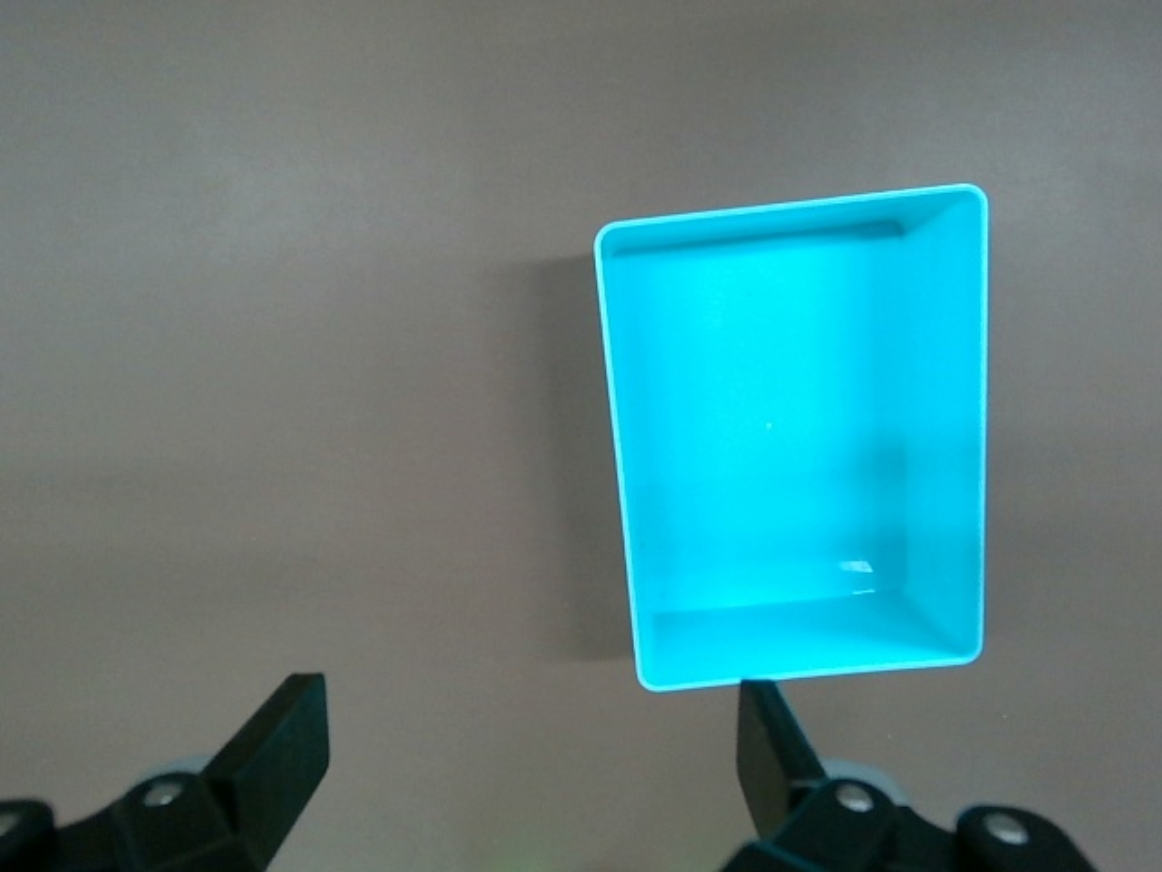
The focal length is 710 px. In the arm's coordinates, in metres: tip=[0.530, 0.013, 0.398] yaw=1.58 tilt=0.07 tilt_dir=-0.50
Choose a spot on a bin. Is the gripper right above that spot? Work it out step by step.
Bin: at (799, 438)
Going straight down, the gripper lands at: (584, 423)
Offset right in the image ≈ 0.170 m
Offset up in the image ≈ -0.013 m
Image right, in the arm's axes = (cos(yaw), sin(yaw)) = (cos(1.58), sin(1.58)) = (-0.009, 1.000)
Image up, in the arm's axes = (-sin(yaw), cos(yaw)) = (-1.000, -0.009)
Move = offset right × image right + offset up × image up = 0.170 × (-0.009, 1.000) + (-0.013) × (-1.000, -0.009) = (0.011, 0.170) m
New position = tip + move = (0.530, 0.013) + (0.011, 0.170) = (0.541, 0.183) m
Length of the move = √(0.011² + 0.170²) = 0.170 m
Lined up (within 0.02 m)? 0.170 ≥ 0.02, so no
